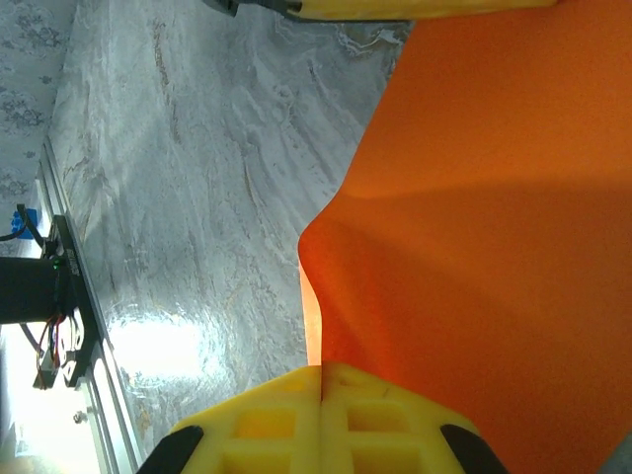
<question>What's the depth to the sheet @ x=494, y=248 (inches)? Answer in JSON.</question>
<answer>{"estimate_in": 3.7}</answer>
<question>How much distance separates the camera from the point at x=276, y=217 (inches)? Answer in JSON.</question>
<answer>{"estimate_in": 6.4}</answer>
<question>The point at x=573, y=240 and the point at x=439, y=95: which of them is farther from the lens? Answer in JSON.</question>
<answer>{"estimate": "point at x=439, y=95"}</answer>
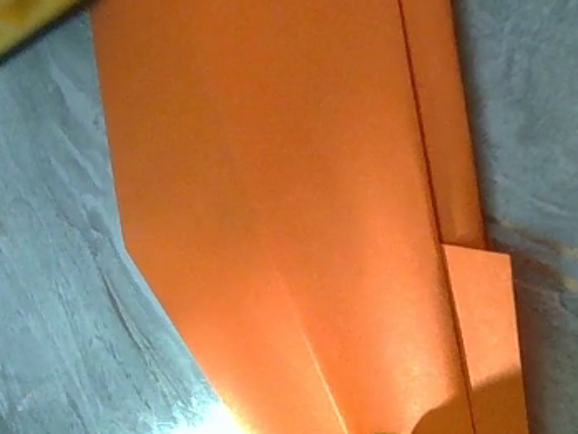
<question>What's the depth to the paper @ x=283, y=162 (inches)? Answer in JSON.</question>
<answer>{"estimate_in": 3.8}</answer>
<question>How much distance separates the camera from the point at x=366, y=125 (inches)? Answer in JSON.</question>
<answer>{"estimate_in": 3.2}</answer>
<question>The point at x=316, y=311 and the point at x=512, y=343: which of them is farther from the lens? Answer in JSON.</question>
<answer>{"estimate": "point at x=316, y=311"}</answer>
